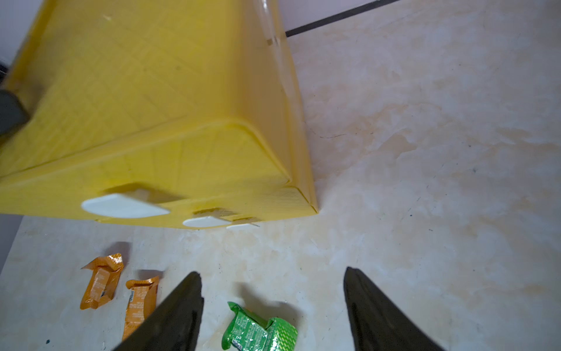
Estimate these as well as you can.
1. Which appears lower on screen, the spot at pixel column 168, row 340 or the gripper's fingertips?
The spot at pixel column 168, row 340 is lower in the camera image.
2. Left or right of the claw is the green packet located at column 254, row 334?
Pretty sure it's left.
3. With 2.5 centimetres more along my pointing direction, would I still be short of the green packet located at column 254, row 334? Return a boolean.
True
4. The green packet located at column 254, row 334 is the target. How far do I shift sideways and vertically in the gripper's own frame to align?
Move 2.3 centimetres left and 17.0 centimetres down.
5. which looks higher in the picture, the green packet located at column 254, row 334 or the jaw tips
In the picture, the jaw tips appear higher than the green packet located at column 254, row 334.
